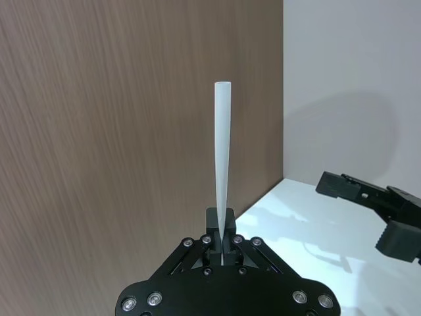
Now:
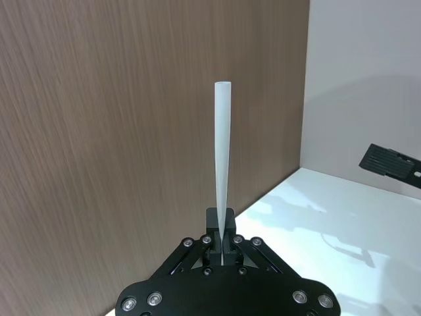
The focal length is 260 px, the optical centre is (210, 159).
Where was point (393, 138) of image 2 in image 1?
[366, 149]
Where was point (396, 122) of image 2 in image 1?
[368, 134]
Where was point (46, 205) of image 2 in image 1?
[40, 233]
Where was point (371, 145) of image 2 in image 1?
[324, 173]
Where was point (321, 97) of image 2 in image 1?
[299, 112]
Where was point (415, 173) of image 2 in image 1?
[362, 195]
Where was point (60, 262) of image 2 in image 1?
[54, 285]
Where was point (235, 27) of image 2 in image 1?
[213, 55]
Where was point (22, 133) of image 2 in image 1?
[16, 169]
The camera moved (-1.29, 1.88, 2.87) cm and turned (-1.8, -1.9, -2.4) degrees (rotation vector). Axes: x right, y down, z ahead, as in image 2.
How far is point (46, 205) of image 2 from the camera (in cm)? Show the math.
Match in image 1: (40, 233)
Lens distortion: small
With the camera's turn undone = (40, 233) rotated by (1.8, 1.9, 2.4) degrees = (51, 216)
Parallax in y = 216 - 205 = 11 px
Pixels from centre = 216 - 159 = 57 px
Depth = (focal length · move down - pixels from centre · move ahead) / parallax = (260 · 1.88 - 57 · 2.87) / 11 = (488.8 - 163.59) / 11 = 325.21 / 11 = 29.6 cm
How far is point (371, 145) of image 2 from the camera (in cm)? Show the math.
Match in image 1: (324, 173)
Lens distortion: small
With the camera's turn undone = (324, 173) rotated by (1.8, 1.9, 2.4) degrees = (334, 170)
Parallax in x = 334 - 371 = -37 px
Pixels from centre = 334 - 210 = 124 px
Depth = (focal length · move right - pixels from centre · move ahead) / parallax = (260 · (-1.29) - 124 · 2.87) / (-37) = (-335.4 - 355.88) / (-37) = -691.28 / (-37) = 18.7 cm
